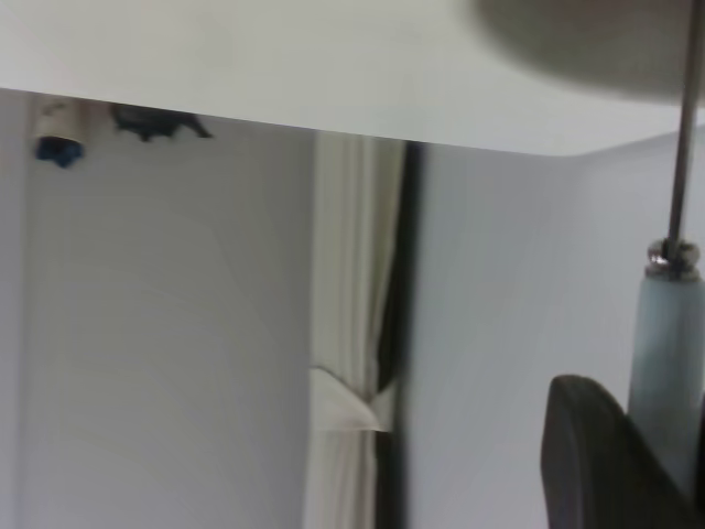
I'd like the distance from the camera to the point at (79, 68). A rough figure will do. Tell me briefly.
Maybe 47 cm.

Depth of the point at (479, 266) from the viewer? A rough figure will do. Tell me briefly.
Its depth is about 86 cm.

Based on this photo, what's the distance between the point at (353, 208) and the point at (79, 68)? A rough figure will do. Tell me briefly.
I get 73 cm.

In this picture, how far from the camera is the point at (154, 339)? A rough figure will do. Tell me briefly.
It's about 135 cm away.

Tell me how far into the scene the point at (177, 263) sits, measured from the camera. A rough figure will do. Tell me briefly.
136 cm from the camera.

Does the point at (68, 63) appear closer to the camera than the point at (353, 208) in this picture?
yep

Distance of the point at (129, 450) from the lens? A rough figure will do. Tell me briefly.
It's roughly 135 cm from the lens.

